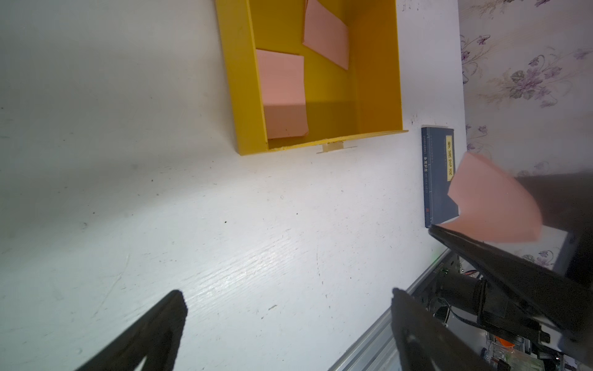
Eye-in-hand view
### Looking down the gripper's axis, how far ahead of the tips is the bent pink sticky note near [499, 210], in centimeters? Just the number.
4

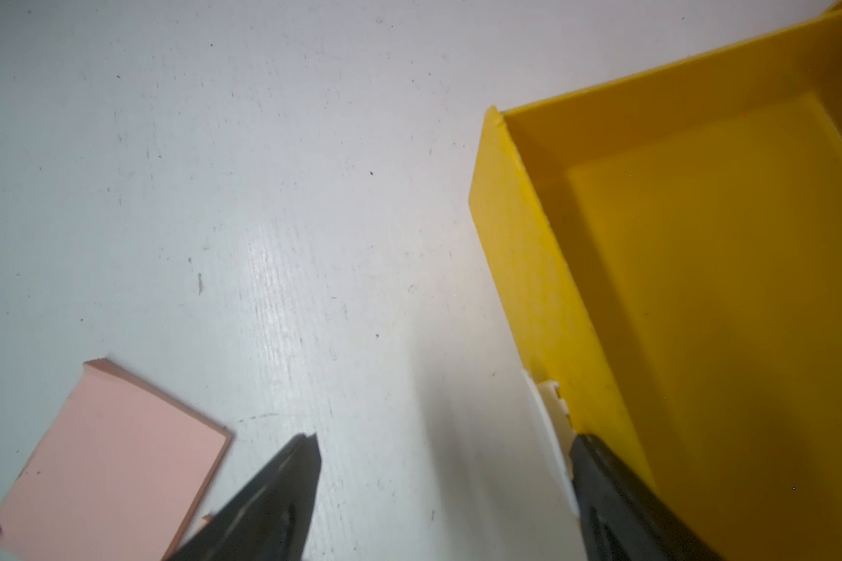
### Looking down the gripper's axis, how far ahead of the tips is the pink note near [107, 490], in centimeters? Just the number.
3

